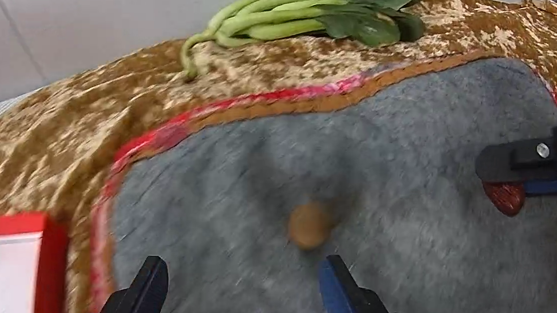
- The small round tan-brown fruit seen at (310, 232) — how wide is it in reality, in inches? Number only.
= 1.0
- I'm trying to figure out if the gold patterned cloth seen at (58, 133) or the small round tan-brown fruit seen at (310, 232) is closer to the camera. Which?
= small round tan-brown fruit
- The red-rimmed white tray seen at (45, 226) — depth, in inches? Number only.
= 6.2
